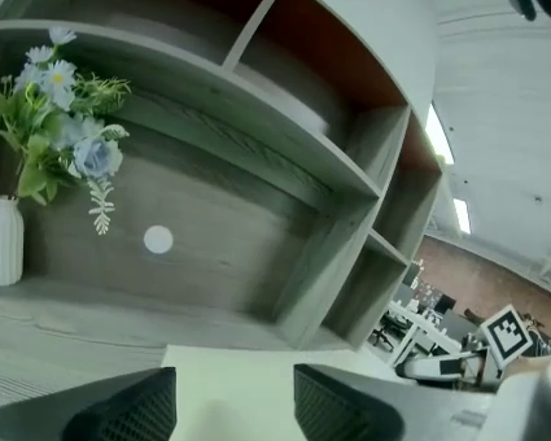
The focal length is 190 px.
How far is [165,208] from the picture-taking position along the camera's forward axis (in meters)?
0.29

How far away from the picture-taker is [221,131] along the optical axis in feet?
0.99

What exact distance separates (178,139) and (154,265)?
0.21 m

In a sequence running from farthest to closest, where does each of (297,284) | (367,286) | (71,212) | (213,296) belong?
1. (367,286)
2. (297,284)
3. (213,296)
4. (71,212)

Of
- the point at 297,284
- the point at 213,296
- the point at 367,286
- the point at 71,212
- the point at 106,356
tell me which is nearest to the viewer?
the point at 106,356

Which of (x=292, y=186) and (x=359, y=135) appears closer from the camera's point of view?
(x=292, y=186)

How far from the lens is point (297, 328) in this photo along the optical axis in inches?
14.38

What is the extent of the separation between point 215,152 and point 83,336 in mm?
326

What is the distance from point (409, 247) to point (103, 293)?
704 millimetres

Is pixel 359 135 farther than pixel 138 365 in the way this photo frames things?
Yes

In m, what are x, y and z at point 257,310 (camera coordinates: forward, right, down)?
(0.419, -0.037, 0.208)

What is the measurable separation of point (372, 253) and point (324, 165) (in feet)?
1.21

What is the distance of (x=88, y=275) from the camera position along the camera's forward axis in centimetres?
22.7

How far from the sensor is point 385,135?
38.3cm

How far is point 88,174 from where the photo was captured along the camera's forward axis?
0.449 feet

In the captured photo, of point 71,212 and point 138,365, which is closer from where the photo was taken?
point 138,365

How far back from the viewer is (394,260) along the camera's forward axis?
0.50 metres

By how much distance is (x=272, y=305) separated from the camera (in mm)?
438

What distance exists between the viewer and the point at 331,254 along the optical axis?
0.38 meters

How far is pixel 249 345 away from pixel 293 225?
0.26m

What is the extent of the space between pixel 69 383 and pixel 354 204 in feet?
1.62

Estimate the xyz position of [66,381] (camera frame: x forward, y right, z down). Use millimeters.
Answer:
(72, -187, 137)

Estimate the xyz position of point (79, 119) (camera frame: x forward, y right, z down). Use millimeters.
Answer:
(152, -208, -132)
